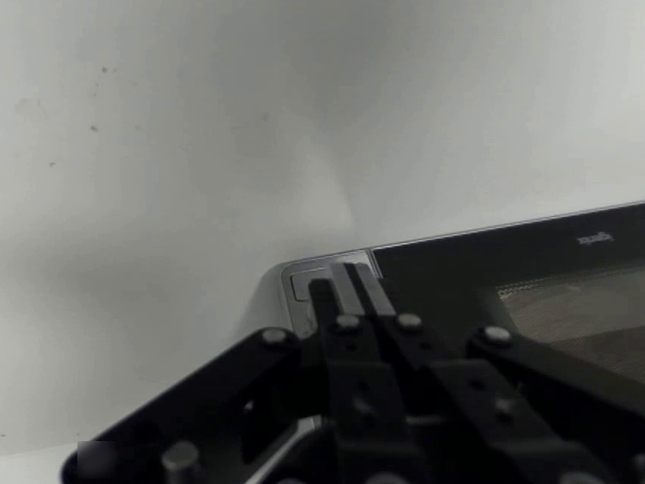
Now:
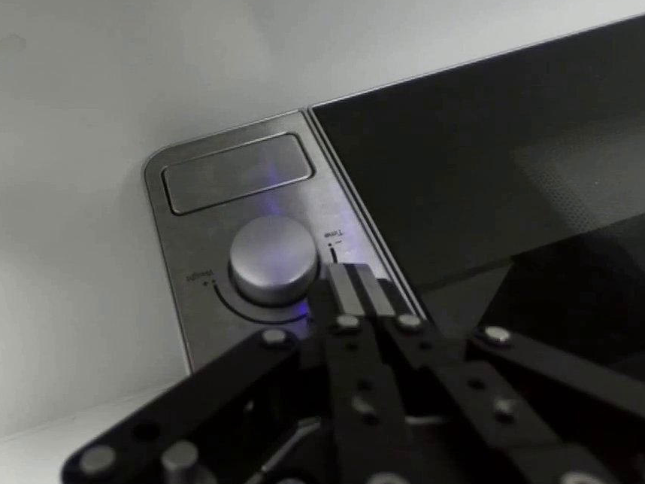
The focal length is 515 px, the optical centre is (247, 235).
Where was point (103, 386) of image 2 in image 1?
hidden
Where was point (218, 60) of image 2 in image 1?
[328, 224]
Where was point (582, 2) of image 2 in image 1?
[532, 207]
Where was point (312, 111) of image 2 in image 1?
[372, 252]
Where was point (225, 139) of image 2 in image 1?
[326, 262]
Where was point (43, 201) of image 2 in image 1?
[222, 281]
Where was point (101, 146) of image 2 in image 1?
[260, 257]
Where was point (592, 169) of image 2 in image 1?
[519, 303]
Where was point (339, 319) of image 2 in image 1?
on the gripper
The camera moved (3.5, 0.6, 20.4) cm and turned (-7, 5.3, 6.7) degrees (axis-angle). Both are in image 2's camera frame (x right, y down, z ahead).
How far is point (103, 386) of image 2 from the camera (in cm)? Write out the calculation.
Match in image 1: hidden, so can't triangulate
Depth ≈ 42.5 cm
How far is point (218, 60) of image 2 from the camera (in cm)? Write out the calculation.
Match in image 1: (328, 224)
Lens distortion: small
With the camera's turn undone = (328, 224) rotated by (7, -5.3, -6.7) degrees = (275, 154)
Disparity in y = 154 - 60 = 94 px
Pixels from centre = 154 - 235 = -81 px
Depth = (focal length · move down - pixels from centre · move ahead) / disparity = (515 · 0.6 - (-81) · 20.4) / 94 = (309 - (-1652.4)) / 94 = 1961.4 / 94 = 20.9 cm
